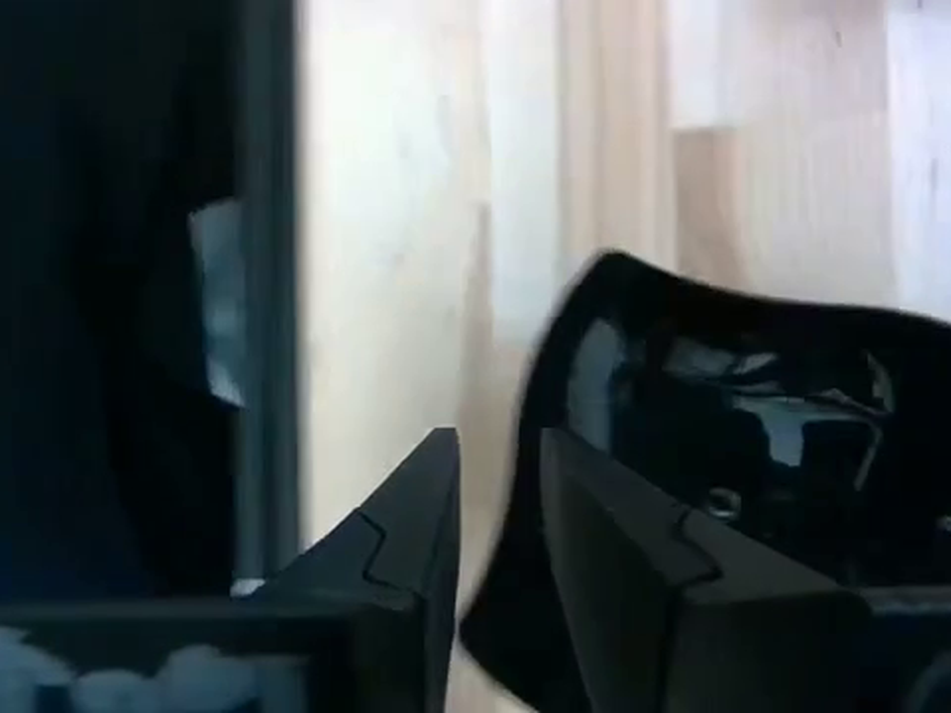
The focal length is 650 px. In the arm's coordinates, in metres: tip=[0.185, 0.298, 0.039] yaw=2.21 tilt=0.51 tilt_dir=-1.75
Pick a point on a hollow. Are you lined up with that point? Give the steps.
Hollow: at (793, 407)
Going straight down, the gripper lands at: (567, 435)
Offset right in the image ≈ 0.047 m
Offset up in the image ≈ 0.008 m
Image right, in the arm's axes = (cos(yaw), sin(yaw)) = (cos(2.21), sin(2.21)) = (-0.597, 0.803)
Image up, in the arm's axes = (-sin(yaw), cos(yaw)) = (-0.803, -0.597)
Move = offset right × image right + offset up × image up = 0.047 × (-0.597, 0.803) + 0.008 × (-0.803, -0.597) = (-0.034, 0.033) m
Target = tip + move = (0.185, 0.298) + (-0.034, 0.033) = (0.151, 0.331) m
Length of the move = √((-0.034)² + 0.033²) = 0.047 m
Lined up (within 0.02 m)? 0.047 ≥ 0.02, so no
